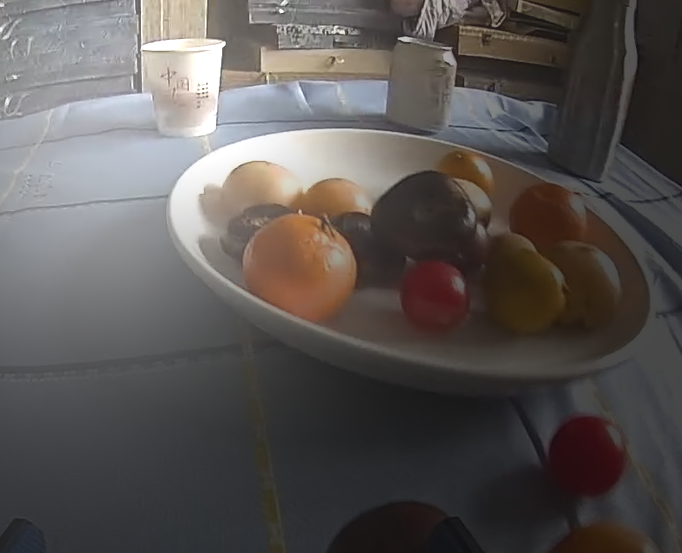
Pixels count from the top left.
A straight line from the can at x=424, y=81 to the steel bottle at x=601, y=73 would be 6.9 in long.
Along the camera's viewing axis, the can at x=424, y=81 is 19.6 in out.
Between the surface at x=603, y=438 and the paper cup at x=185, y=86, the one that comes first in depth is the surface at x=603, y=438.
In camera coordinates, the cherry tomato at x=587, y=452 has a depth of 6.6 in.
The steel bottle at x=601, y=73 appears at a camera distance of 17.8 in.
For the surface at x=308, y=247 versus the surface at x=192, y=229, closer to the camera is the surface at x=308, y=247.
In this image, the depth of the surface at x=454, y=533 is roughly 3.9 in.
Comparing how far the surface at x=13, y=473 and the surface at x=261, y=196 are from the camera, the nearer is the surface at x=13, y=473.
